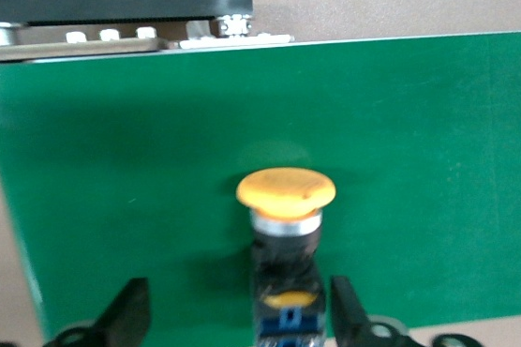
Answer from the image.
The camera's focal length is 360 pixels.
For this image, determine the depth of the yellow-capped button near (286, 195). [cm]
14.4 centimetres
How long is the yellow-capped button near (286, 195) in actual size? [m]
0.041 metres
